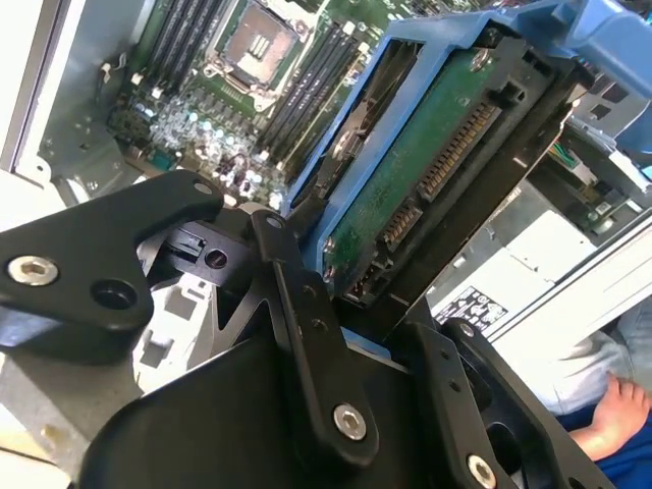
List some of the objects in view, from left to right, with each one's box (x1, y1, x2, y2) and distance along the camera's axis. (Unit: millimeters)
1. green motherboard: [108, 0, 476, 208], 401 mm
2. black RAM slot: [149, 0, 191, 78], 372 mm
3. black RAM slot: [159, 0, 203, 82], 376 mm
4. black RAM slot: [166, 0, 212, 90], 392 mm
5. black RAM slot: [170, 0, 222, 91], 382 mm
6. black RAM slot: [261, 24, 337, 141], 374 mm
7. black RAM slot: [262, 29, 343, 144], 402 mm
8. black RAM slot: [270, 36, 350, 154], 393 mm
9. black RAM slot: [275, 40, 358, 160], 380 mm

